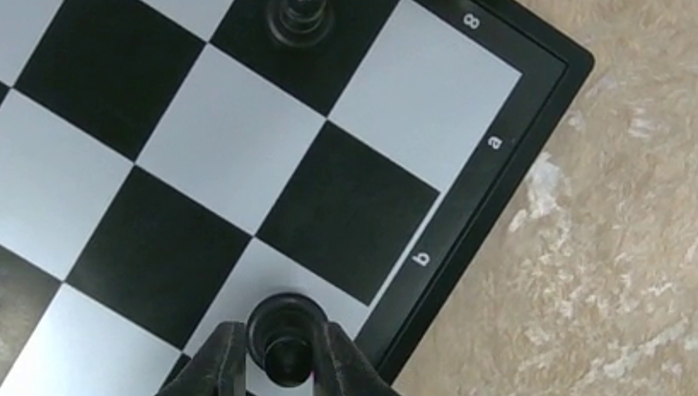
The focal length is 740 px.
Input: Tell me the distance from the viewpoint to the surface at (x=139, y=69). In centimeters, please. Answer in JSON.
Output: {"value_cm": 16.4}
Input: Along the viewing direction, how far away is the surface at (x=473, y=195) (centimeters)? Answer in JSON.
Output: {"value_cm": 17.6}
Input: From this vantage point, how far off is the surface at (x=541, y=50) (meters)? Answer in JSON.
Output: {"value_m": 0.178}
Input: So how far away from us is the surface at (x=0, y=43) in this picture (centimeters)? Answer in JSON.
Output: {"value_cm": 16.0}
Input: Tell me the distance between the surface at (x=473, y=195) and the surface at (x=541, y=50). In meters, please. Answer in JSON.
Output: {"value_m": 0.037}
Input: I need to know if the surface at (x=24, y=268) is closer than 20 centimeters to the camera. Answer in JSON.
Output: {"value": true}
